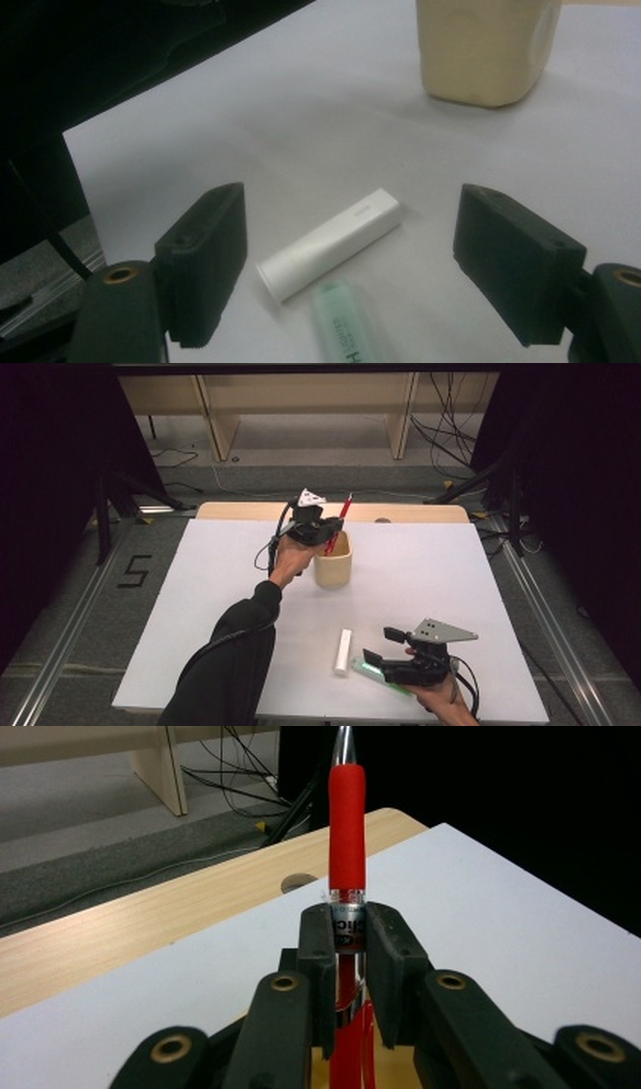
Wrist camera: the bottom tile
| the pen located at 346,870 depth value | 8.8 cm |
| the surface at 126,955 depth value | 28.7 cm |
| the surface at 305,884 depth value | 38.2 cm |
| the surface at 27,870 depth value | 125.9 cm |
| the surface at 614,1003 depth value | 29.1 cm |
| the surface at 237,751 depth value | 216.7 cm |
